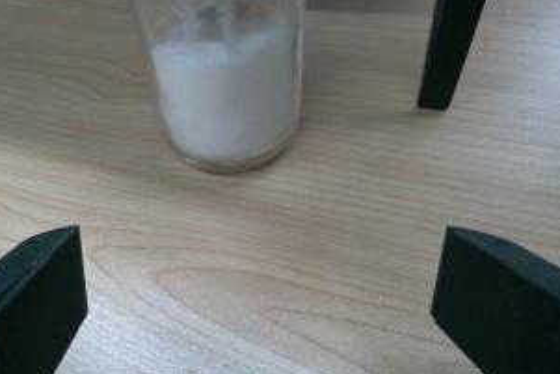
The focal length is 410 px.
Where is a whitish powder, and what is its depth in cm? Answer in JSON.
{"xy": [227, 82], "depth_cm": 19.4}
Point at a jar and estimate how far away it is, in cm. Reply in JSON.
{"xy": [222, 38], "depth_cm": 18.0}
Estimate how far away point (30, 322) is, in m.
0.07
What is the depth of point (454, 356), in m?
0.15
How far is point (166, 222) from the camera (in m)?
0.21
